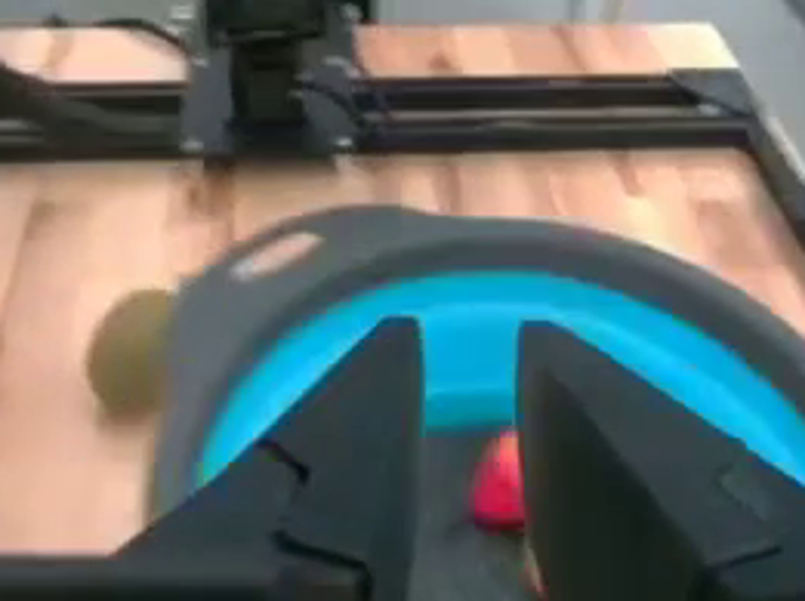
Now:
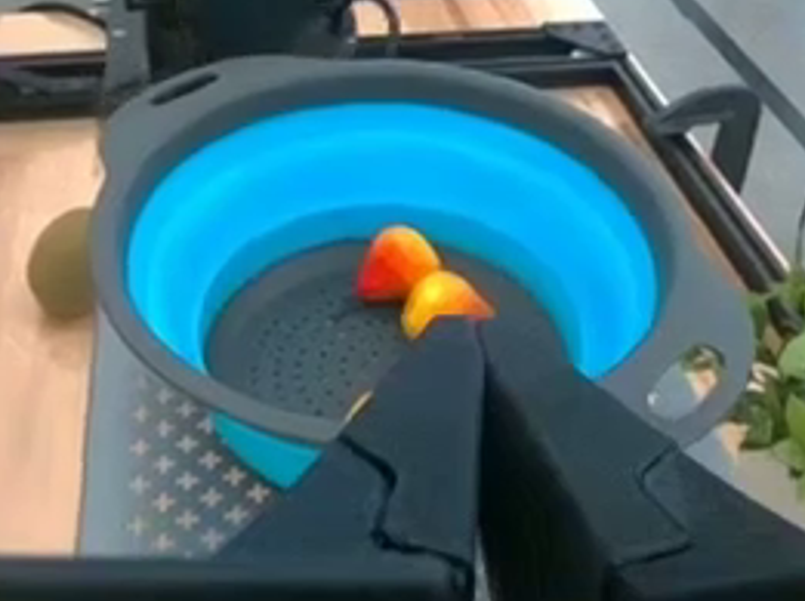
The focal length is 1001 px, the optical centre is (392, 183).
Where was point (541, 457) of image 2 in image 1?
on the gripper
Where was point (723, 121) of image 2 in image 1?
out of view
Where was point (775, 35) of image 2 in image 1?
out of view
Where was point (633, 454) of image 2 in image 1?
on the gripper
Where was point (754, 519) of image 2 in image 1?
on the gripper
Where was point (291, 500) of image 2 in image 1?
on the gripper
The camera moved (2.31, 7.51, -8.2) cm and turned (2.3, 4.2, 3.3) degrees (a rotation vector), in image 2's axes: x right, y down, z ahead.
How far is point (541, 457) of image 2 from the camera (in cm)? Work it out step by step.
Same point in image 1: it moves with the camera, so can't triangulate
Depth ≈ 7.4 cm
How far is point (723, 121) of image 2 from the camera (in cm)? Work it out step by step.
Same point in image 1: out of view, so can't triangulate
Depth ≈ 79.6 cm
